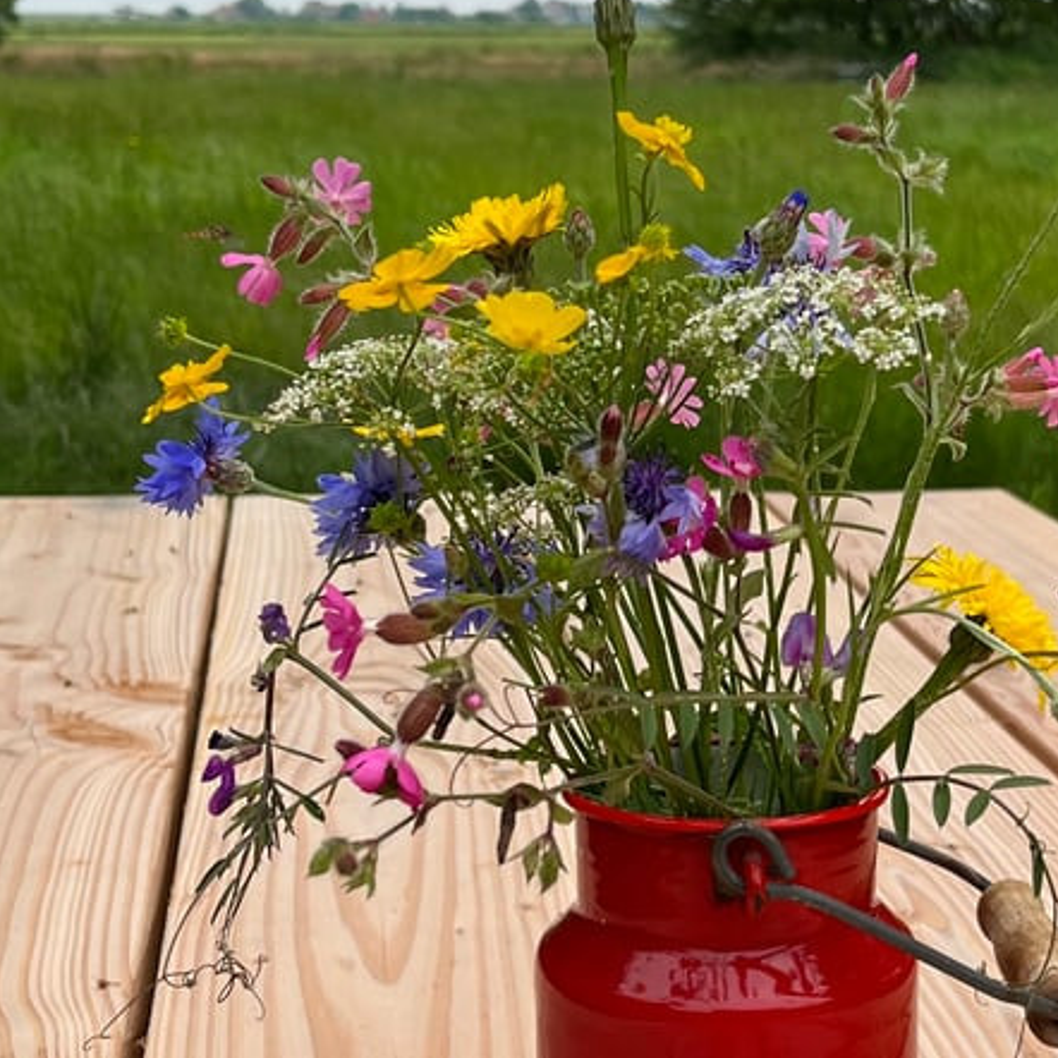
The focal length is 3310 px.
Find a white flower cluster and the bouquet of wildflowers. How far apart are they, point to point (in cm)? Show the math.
White flower cluster: at (805, 326), depth ≈ 88.6 cm
Bouquet of wildflowers: at (628, 472), depth ≈ 89.1 cm
Difference across the image ≈ 6.2 cm
Depth difference = 89.1 - 88.6 = 0.5 cm
Distance = √(difference across the image² + depth difference²) = √(6.2² + 0.5²) = 6.2 cm
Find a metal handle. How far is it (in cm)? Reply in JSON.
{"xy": [1023, 989], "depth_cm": 89.5}
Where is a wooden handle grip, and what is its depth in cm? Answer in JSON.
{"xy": [1040, 961], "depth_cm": 89.6}
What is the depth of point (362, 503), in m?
0.94
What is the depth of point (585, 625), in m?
0.92
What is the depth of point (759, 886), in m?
0.91
